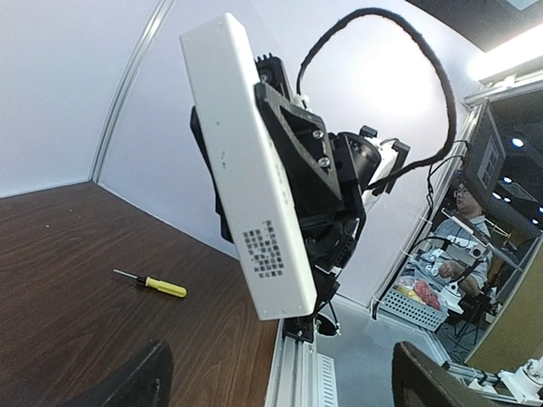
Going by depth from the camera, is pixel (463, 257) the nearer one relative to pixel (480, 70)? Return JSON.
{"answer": false}
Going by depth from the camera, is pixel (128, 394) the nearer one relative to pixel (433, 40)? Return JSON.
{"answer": true}
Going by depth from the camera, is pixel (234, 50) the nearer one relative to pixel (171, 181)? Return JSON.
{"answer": true}
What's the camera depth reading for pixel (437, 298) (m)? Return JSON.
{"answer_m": 0.855}
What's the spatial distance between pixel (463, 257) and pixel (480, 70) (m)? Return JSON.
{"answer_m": 0.548}
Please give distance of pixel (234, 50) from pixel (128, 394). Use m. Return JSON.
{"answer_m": 0.136}
